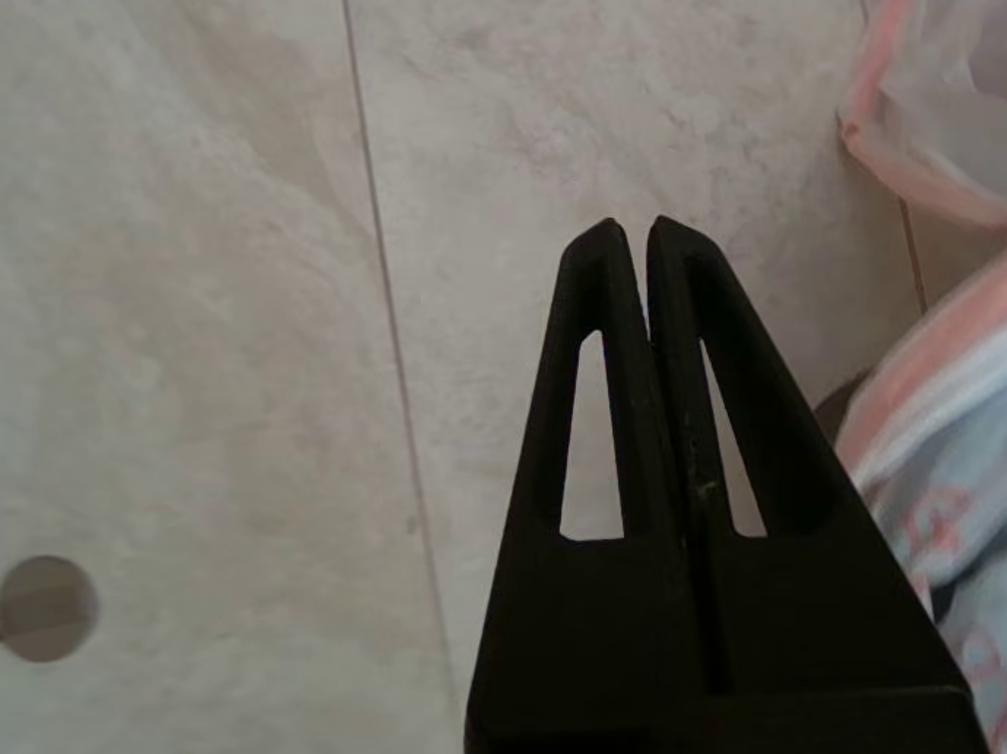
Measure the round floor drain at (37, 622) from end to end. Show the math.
Physical span: about 6.2 cm
Edge pixels: (20, 657), (68, 562)
Apparent span = sqrt((68 - 20)^2 + (657 - 562)^2) = 106 px
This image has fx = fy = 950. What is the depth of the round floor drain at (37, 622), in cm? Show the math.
Depth = focal length * physical span / apparent span = 950 * 6.2 / 106 = 55.6 cm
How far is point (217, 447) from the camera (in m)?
0.562
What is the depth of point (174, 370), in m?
0.567
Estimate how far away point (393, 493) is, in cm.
55.7
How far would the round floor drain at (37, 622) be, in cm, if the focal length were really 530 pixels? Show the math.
Depth = focal length * physical span / apparent span = 530 * 6.2 / 106 = 31.0 cm
